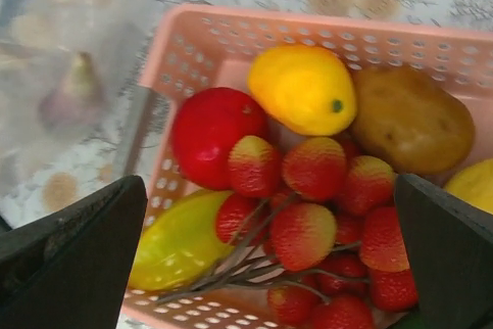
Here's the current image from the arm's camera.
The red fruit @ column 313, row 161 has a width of 3.6 cm.
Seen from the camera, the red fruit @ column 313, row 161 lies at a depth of 24.9 cm.
